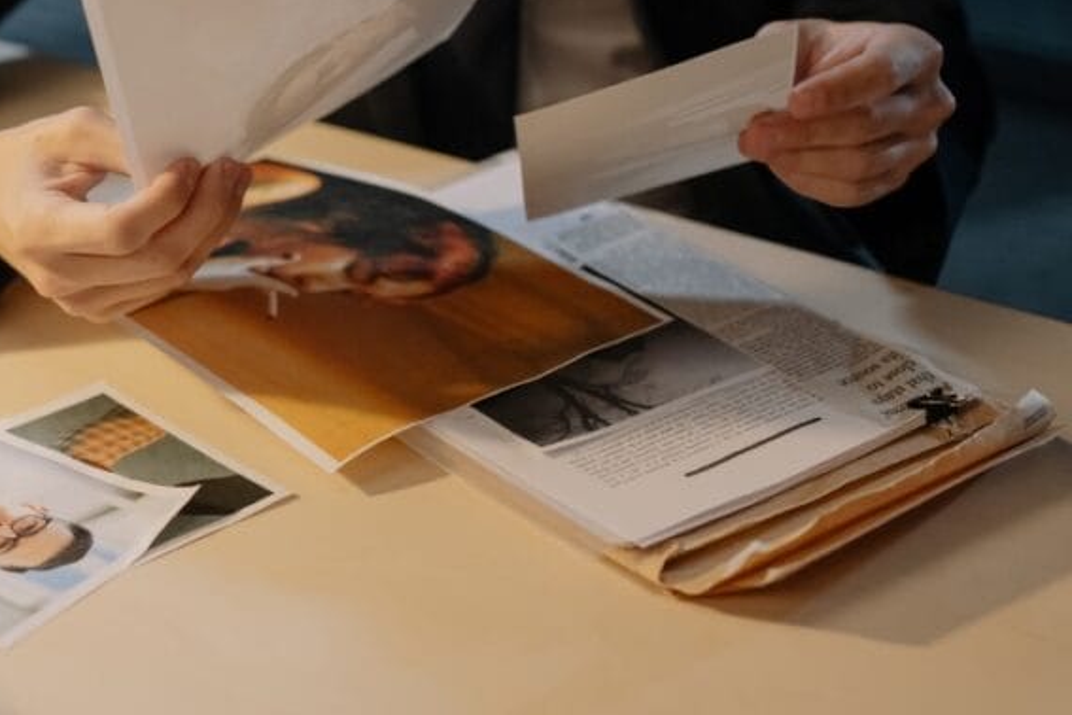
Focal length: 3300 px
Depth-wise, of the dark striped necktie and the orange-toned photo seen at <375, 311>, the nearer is the orange-toned photo.
